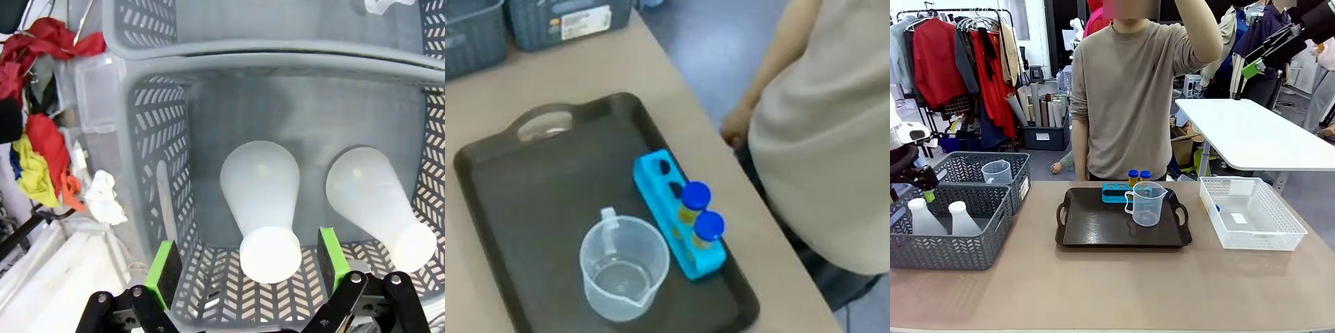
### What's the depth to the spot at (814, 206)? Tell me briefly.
0.726 meters or so.

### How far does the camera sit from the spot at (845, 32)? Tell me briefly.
0.587 meters from the camera.

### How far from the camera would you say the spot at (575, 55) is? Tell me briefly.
0.847 meters, roughly.

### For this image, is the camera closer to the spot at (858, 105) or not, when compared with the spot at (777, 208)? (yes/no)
yes

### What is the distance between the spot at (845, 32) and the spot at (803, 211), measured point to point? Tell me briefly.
Best guess: 0.276 meters.

